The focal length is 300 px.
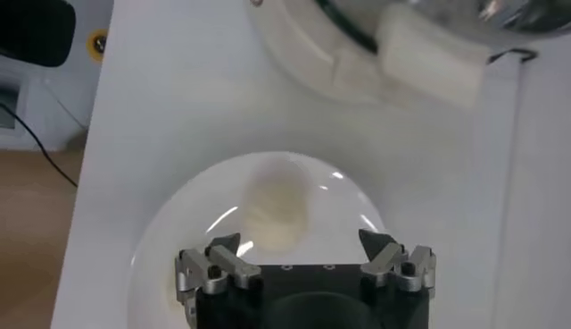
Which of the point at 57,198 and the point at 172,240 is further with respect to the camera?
the point at 57,198

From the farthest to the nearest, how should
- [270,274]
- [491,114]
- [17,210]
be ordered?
1. [17,210]
2. [491,114]
3. [270,274]

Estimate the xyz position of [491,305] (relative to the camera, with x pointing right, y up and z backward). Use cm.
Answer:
(31.3, -20.7, -44.7)

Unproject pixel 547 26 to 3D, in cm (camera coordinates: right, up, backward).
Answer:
(15.8, 8.7, -17.8)

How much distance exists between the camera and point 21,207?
3.054 feet

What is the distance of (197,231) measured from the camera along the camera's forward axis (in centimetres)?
32.6

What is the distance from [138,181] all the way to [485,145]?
486mm

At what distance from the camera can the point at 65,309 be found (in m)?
0.30

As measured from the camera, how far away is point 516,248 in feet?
1.51

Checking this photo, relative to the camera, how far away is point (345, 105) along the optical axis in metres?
0.39

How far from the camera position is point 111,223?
0.31 m

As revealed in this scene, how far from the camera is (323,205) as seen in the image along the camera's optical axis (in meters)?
0.36

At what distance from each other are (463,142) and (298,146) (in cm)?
25.9

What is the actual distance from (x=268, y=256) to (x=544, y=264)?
0.46 meters

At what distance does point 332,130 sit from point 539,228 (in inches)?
15.48

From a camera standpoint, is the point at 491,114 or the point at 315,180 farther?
the point at 491,114

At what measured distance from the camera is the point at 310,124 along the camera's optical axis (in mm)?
372
